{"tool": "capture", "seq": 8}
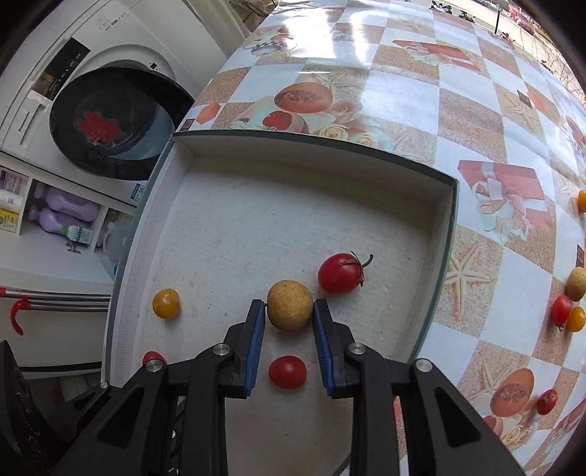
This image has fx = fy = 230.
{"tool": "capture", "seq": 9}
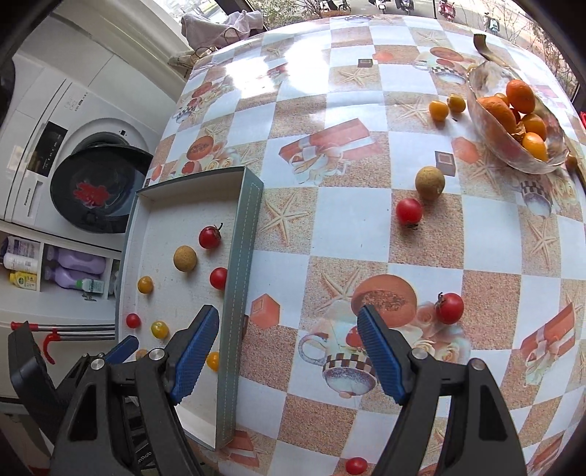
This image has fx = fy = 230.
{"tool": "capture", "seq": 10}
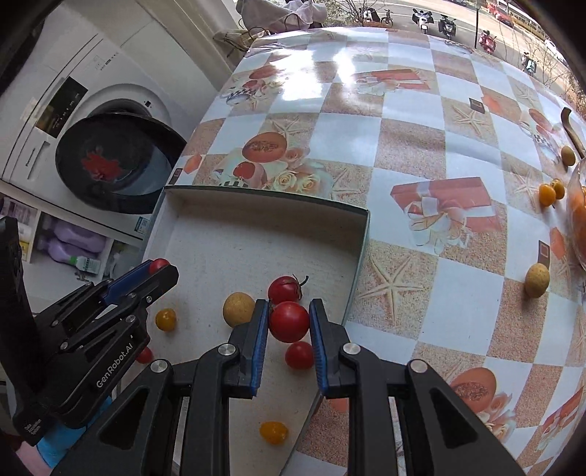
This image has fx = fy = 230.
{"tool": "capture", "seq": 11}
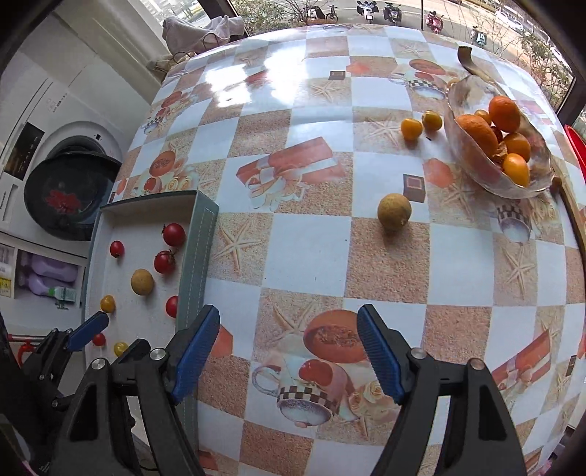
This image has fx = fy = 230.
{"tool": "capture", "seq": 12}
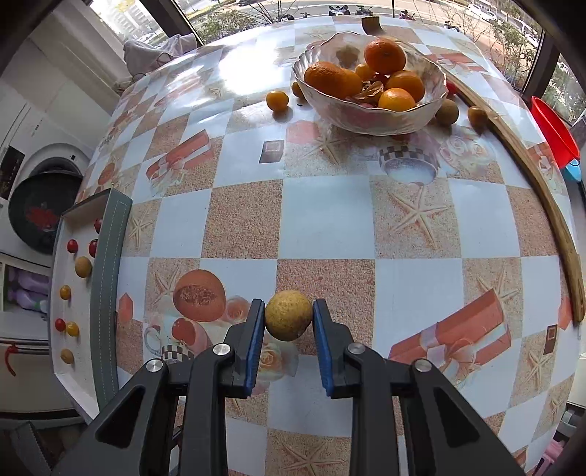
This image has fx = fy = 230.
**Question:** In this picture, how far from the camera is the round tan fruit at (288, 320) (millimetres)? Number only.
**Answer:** 107

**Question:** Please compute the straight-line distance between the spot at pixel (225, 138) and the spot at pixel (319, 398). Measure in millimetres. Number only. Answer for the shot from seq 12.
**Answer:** 241

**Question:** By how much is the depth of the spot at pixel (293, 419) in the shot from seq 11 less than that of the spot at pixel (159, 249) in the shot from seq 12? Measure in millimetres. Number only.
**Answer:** 40

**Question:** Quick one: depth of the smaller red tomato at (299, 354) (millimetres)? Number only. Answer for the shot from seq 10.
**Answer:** 141

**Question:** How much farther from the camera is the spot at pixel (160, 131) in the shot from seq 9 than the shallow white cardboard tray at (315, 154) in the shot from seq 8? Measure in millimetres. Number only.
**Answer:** 785

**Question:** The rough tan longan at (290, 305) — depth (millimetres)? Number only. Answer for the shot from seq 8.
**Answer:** 110

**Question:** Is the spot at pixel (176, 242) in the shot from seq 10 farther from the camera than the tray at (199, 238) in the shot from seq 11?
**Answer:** Yes.

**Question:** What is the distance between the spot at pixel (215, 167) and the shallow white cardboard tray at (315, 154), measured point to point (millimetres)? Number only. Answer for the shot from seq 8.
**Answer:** 92

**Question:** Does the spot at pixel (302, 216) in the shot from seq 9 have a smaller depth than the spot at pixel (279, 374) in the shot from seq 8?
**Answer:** No.

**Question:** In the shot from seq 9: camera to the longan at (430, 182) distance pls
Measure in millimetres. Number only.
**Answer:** 140

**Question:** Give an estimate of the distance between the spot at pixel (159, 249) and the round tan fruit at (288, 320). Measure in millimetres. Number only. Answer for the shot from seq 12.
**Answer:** 152

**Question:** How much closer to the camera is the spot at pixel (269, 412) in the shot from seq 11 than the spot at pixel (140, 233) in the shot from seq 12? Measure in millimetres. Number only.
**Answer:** 47

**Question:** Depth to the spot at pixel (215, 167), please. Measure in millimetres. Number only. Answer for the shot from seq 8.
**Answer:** 173

